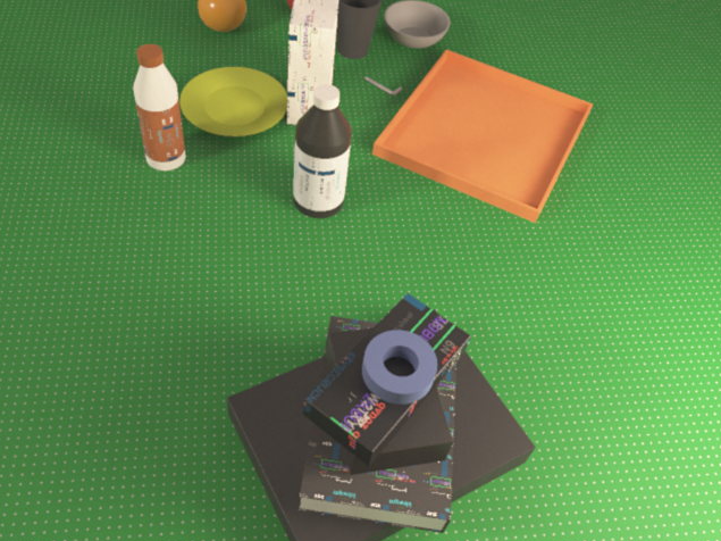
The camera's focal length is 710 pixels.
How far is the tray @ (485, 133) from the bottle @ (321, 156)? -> 33.2 cm or so.
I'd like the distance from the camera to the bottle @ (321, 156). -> The camera is 86.5 cm from the bottle @ (321, 156).
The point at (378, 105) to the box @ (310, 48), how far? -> 18.3 cm
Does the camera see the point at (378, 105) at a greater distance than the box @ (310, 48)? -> yes
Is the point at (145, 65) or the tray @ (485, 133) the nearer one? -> The point at (145, 65), it seems.
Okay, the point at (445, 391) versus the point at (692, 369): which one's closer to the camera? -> The point at (445, 391) is closest.
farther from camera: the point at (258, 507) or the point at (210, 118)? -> The point at (210, 118).
